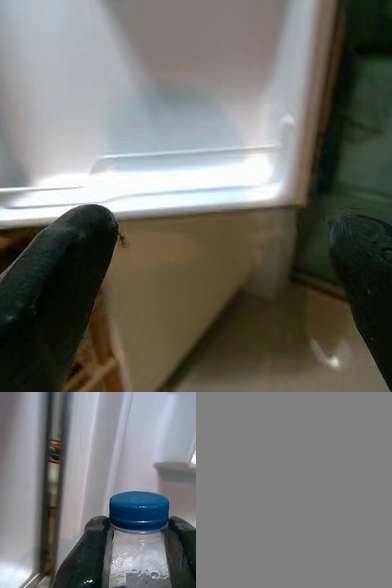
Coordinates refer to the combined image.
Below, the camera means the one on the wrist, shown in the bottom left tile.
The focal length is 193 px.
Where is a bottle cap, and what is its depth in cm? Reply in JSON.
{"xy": [139, 510], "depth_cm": 8.0}
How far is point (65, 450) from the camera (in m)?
0.293
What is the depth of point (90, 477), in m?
0.298
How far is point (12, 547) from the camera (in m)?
0.372
